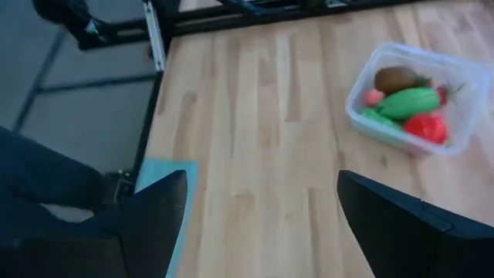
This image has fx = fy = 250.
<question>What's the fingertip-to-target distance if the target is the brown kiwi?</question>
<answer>Roughly 436 millimetres</answer>
